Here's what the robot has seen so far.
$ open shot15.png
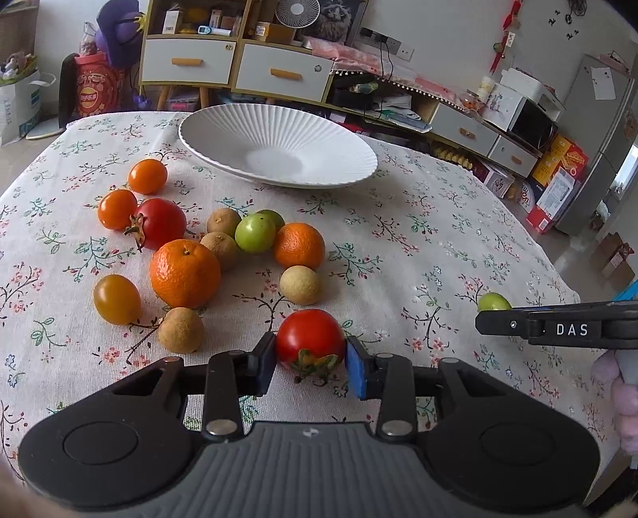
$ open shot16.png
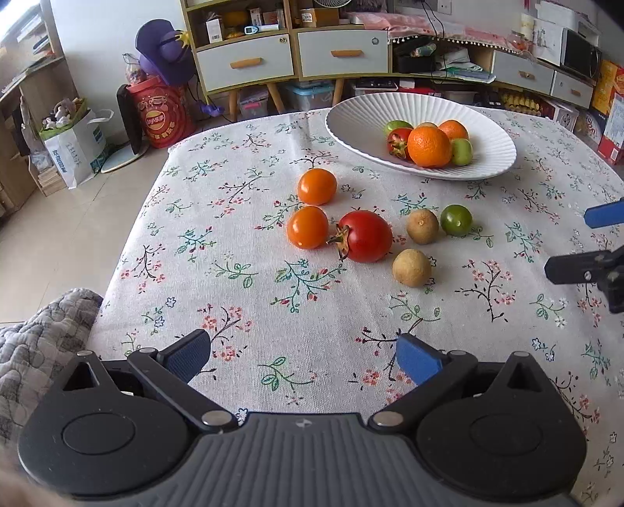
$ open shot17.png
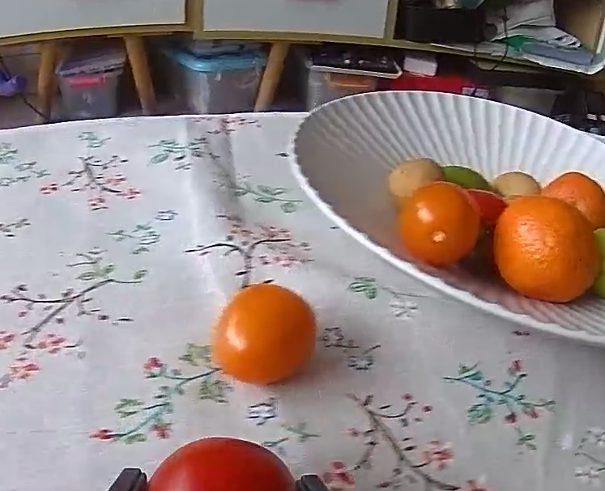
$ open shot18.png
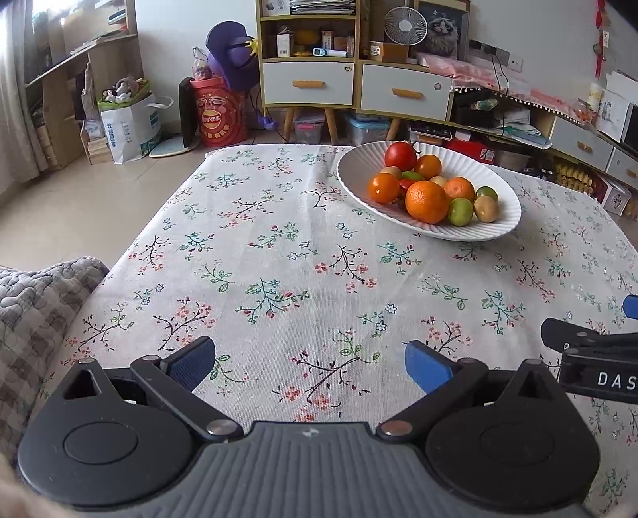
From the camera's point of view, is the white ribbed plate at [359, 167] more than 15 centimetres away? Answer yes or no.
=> yes
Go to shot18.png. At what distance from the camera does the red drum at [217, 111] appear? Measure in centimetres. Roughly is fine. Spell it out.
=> one hundred fifteen centimetres
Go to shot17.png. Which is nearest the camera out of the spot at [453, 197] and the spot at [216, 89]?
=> the spot at [453, 197]
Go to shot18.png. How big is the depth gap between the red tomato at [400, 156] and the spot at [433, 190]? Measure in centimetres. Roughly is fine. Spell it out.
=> seven centimetres
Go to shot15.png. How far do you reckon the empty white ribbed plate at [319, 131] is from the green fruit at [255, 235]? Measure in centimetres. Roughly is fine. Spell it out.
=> twenty-three centimetres
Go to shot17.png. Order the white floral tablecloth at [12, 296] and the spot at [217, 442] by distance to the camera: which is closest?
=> the spot at [217, 442]
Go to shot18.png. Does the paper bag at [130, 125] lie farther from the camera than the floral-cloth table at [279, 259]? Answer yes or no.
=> yes
